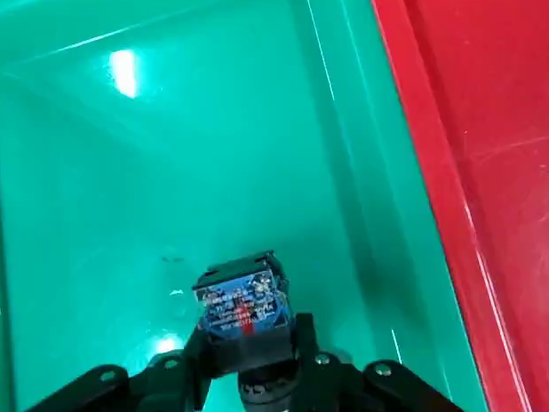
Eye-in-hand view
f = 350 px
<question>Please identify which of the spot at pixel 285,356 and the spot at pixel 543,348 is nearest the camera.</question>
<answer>Looks like the spot at pixel 285,356.</answer>
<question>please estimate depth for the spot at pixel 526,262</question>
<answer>Somewhere near 163 mm.</answer>
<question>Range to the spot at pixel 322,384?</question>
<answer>91 mm from the camera.</answer>
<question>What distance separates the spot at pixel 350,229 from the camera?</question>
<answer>177 mm from the camera.</answer>
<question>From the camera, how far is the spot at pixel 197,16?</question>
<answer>Roughly 209 mm from the viewpoint.</answer>
